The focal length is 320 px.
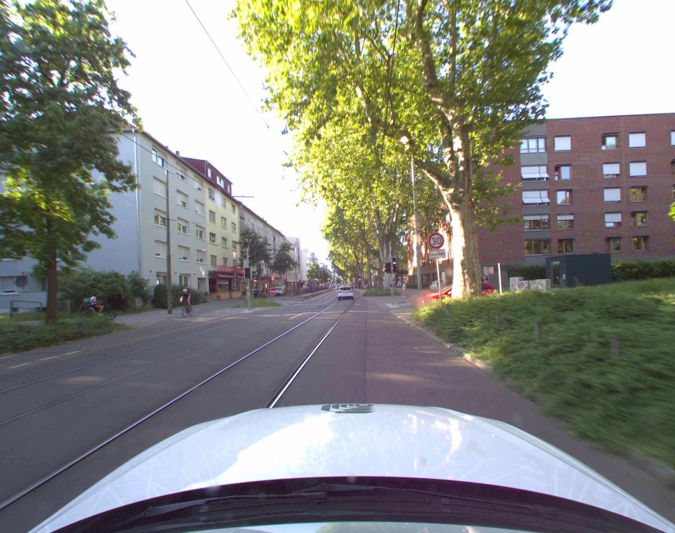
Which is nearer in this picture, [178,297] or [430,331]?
[430,331]

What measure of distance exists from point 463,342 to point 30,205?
1413 centimetres

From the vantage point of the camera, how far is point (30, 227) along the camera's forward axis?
1262 cm

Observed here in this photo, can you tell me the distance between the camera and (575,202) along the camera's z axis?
38.7 m

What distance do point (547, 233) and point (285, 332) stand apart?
129 feet

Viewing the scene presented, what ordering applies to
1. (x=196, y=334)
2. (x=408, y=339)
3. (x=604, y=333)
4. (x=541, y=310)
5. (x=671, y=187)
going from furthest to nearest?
(x=671, y=187) → (x=196, y=334) → (x=408, y=339) → (x=541, y=310) → (x=604, y=333)

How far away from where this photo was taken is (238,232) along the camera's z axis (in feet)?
167

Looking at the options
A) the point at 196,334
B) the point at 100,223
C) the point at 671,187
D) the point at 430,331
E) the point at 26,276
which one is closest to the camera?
the point at 430,331

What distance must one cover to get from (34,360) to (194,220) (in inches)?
1192

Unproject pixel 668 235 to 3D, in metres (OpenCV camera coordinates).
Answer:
(40.29, -3.67, 38.20)

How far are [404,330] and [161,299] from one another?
22.8 meters

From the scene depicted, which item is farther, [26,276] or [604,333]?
[26,276]

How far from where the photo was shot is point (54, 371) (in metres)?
6.53

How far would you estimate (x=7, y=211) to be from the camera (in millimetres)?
10675

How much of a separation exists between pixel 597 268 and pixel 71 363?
111 ft

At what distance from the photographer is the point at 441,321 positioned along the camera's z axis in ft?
30.7

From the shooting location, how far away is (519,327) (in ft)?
20.4

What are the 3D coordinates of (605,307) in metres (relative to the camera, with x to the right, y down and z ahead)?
(5.62, 0.86, 6.54)

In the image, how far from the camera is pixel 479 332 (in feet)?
23.3

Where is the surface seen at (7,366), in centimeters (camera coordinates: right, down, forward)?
(-776, 234, 750)

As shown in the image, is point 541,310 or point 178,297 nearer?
point 541,310

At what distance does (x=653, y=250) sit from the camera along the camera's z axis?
38.2 metres

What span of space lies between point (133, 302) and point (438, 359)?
25368 millimetres
